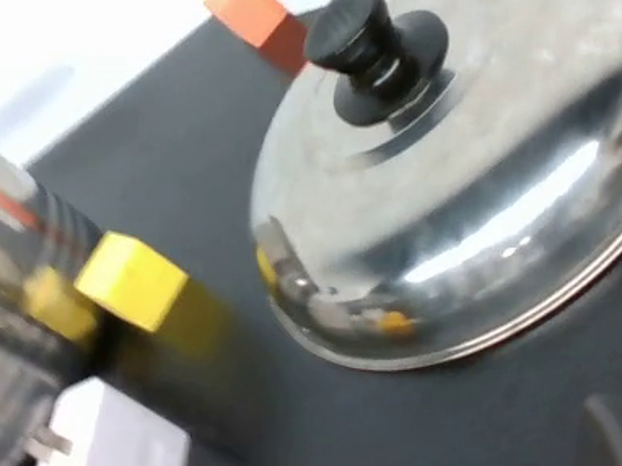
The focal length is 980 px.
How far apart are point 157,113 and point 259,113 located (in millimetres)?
116

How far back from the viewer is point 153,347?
507mm

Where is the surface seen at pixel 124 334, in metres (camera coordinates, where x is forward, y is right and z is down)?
(0.530, -0.101, 0.056)

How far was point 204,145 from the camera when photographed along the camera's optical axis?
1.987 feet

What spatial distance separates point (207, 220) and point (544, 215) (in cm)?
25.0

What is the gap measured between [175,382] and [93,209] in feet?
0.679

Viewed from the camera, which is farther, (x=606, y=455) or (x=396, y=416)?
(x=396, y=416)

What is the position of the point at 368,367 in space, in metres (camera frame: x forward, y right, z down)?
(0.401, 0.023, 0.054)

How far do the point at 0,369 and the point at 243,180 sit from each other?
0.166 metres

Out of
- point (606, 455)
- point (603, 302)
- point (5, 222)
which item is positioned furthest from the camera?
point (5, 222)

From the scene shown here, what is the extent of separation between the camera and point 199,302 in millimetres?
505

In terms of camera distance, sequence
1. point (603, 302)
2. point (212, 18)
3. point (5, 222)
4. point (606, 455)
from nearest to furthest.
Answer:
point (606, 455), point (603, 302), point (5, 222), point (212, 18)

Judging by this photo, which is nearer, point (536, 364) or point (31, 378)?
point (536, 364)

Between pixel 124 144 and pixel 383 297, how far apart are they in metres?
0.345

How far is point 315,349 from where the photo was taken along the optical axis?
428 mm

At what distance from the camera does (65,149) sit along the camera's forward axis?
0.729 m

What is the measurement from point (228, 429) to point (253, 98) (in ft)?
0.764

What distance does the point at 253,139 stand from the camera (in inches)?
22.44

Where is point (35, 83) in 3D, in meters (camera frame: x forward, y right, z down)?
(0.793, -0.228, -0.123)

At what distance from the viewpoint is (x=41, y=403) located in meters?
0.517

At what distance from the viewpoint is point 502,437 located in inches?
13.29

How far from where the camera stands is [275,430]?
0.417 meters

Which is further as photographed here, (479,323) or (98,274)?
(98,274)
